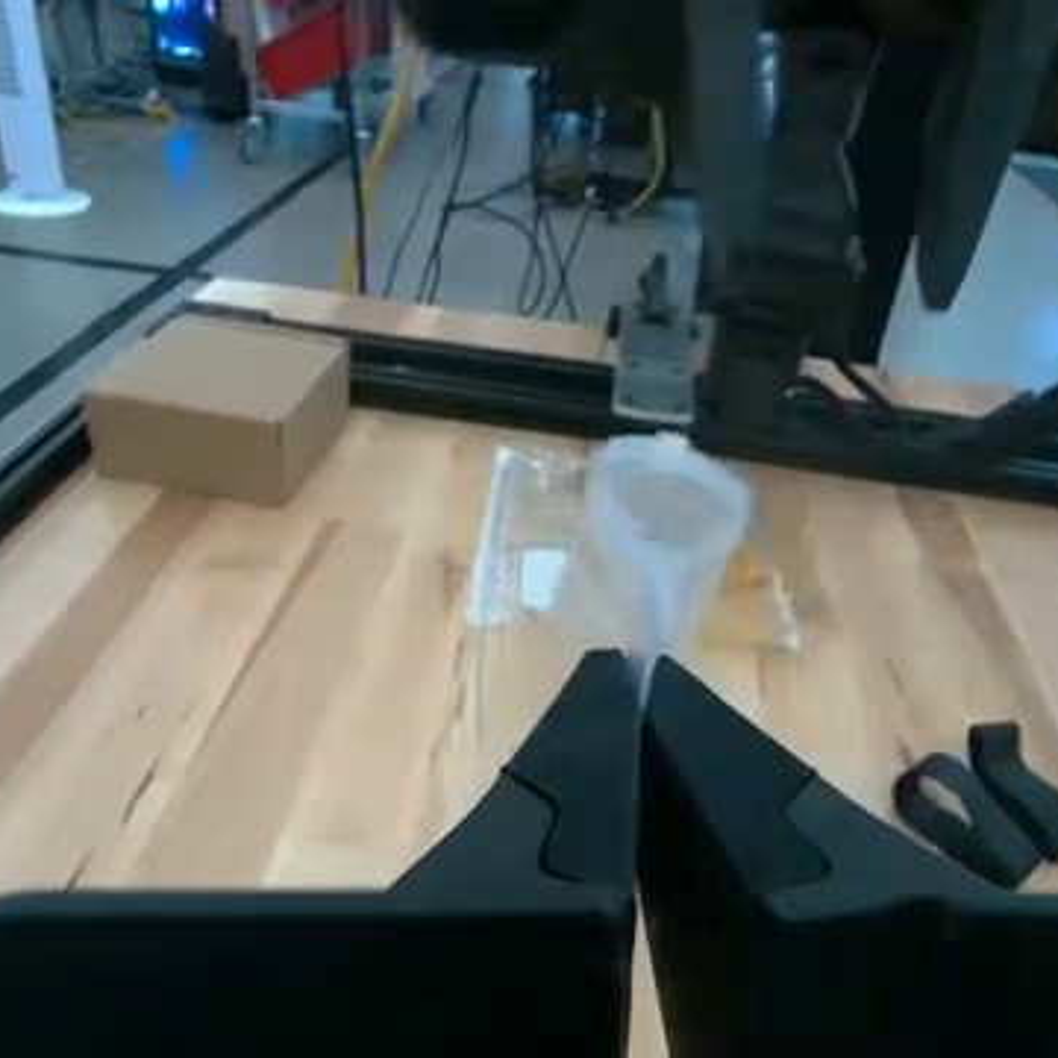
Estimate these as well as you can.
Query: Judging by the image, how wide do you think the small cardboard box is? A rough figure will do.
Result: 5 inches
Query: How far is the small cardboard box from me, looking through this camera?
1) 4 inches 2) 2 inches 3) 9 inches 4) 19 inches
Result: 4
